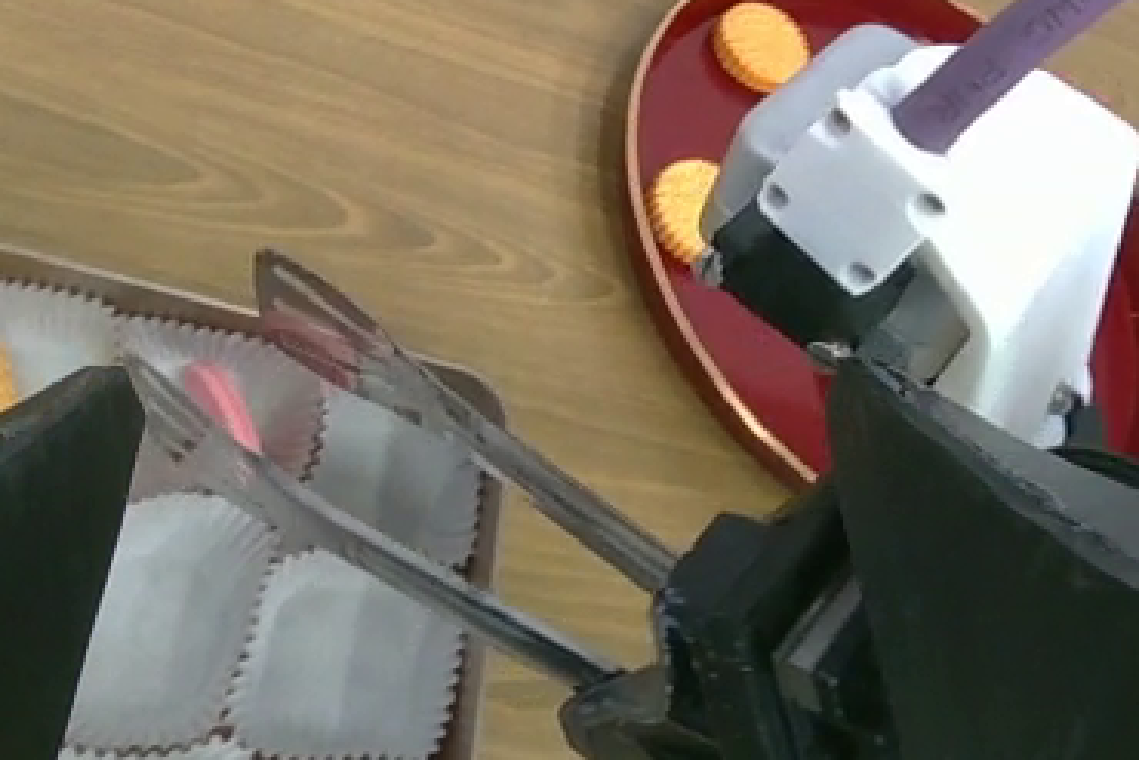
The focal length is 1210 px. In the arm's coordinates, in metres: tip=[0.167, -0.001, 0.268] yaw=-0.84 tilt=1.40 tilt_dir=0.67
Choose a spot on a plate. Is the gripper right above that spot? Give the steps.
Plate: pixel (758, 380)
Going straight down, the gripper lands at: (205, 689)
Error right in the picture ≈ 0.211 m
Error up in the picture ≈ 0.134 m
Picture right, in the arm's axes = (cos(yaw), sin(yaw)) = (cos(-0.84), sin(-0.84)) = (0.667, -0.745)
Picture up, in the arm's axes = (-sin(yaw), cos(yaw)) = (0.745, 0.667)
Move = error right * picture right + error up * picture up = 0.211 * (0.667, -0.745) + 0.134 * (0.745, 0.667) = (0.241, -0.068) m
Goal = tip + move = (0.167, -0.001) + (0.241, -0.068) = (0.408, -0.069) m
Distance to move = sqrt(0.241^2 + (-0.068)^2) = 0.250 m
Lined up (within 0.02 m)? 0.250 >= 0.02, so no
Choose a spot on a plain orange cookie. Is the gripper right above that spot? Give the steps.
Plain orange cookie: pixel (681, 180)
Going straight down, the gripper lands at: (205, 689)
Error right in the picture ≈ 0.179 m
Error up in the picture ≈ 0.217 m
Picture right, in the arm's axes = (cos(yaw), sin(yaw)) = (cos(-0.84), sin(-0.84)) = (0.667, -0.745)
Picture up, in the arm's axes = (-sin(yaw), cos(yaw)) = (0.745, 0.667)
Move = error right * picture right + error up * picture up = 0.179 * (0.667, -0.745) + 0.217 * (0.745, 0.667) = (0.281, 0.011) m
Goal = tip + move = (0.167, -0.001) + (0.281, 0.011) = (0.448, 0.010) m
Distance to move = sqrt(0.281^2 + 0.011^2) = 0.281 m
Lined up (within 0.02 m)? 0.281 >= 0.02, so no
